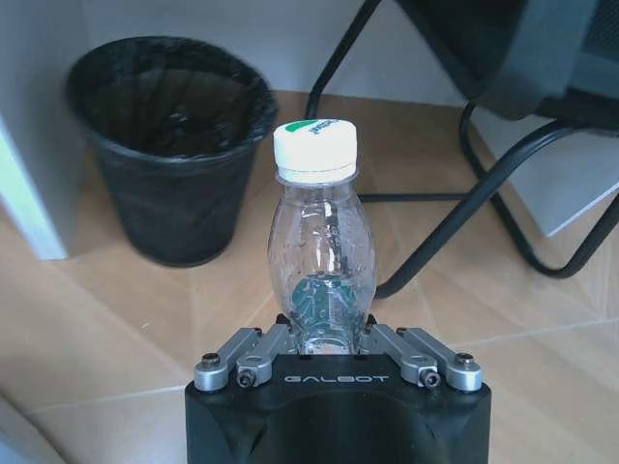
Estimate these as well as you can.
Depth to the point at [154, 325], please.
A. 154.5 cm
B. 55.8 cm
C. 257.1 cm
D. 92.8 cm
B
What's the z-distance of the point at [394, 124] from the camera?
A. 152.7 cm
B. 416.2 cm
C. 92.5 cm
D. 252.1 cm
C
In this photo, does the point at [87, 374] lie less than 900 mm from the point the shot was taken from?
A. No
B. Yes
B
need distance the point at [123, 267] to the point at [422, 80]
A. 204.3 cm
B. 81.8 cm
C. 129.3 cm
B
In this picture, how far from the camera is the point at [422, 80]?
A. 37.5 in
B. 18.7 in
A
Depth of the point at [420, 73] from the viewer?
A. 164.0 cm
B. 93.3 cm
B
